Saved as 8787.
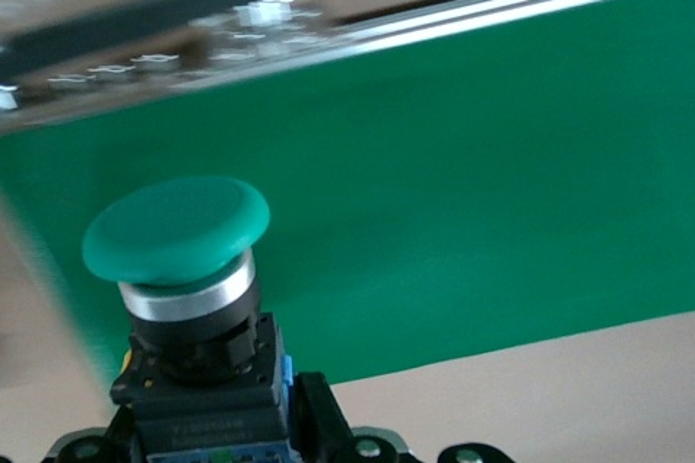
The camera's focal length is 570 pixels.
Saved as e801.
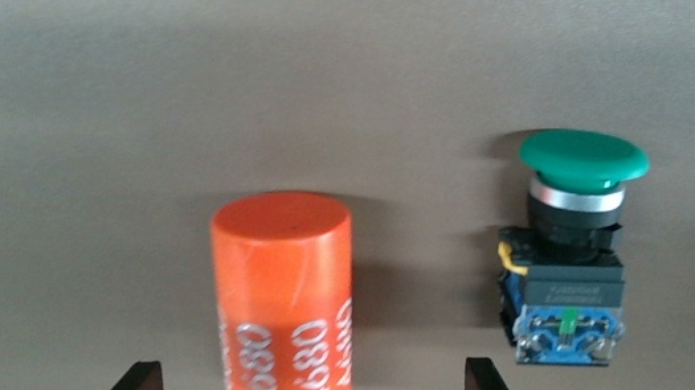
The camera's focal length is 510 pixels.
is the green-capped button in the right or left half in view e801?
right
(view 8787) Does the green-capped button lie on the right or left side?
left
